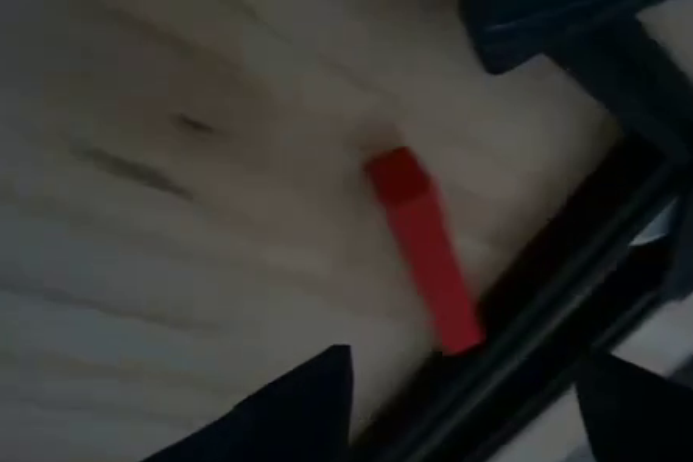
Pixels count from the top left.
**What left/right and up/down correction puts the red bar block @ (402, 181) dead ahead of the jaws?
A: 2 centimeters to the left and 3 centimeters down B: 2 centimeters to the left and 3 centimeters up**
B

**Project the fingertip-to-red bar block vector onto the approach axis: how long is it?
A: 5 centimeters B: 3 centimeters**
A

